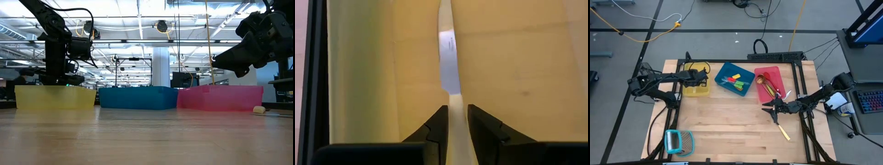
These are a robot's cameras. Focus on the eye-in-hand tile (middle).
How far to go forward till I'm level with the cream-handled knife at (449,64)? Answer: 1 in
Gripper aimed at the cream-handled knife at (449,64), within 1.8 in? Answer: yes
